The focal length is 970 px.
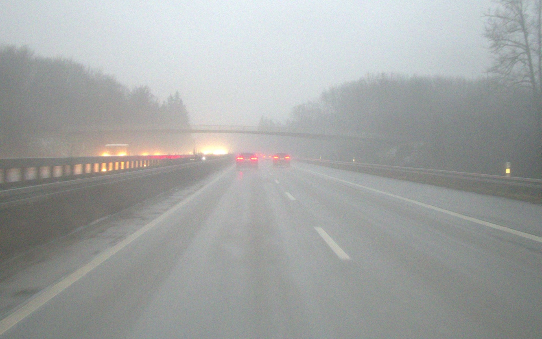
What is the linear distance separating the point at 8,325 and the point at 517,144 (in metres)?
30.7

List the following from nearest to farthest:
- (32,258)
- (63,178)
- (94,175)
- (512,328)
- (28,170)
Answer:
(512,328), (32,258), (28,170), (63,178), (94,175)

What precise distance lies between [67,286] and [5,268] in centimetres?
98

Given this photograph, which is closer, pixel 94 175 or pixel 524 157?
pixel 94 175

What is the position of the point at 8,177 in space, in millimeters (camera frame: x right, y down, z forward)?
(-4655, 199, 17295)

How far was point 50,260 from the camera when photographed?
43.4 ft

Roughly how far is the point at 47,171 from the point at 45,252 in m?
6.34

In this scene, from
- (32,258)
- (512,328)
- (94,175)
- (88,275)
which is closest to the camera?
(512,328)

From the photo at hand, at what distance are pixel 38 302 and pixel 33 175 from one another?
9170 mm

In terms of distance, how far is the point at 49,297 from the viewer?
9.97m

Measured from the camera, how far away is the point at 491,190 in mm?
37000

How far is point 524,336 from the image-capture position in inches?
325

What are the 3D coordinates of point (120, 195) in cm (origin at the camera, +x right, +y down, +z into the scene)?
(-343, 68, 2236)

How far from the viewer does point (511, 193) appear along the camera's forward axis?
3674cm

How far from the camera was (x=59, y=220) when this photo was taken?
15712mm

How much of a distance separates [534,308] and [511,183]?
27.8 meters

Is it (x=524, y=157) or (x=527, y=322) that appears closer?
(x=527, y=322)

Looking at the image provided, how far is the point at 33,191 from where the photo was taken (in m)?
18.2

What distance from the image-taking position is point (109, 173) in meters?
28.1

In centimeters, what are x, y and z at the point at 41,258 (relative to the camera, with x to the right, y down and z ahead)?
(-311, 125, 1318)

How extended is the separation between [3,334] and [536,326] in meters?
4.66

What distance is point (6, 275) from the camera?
11543 mm

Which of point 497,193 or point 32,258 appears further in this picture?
point 497,193
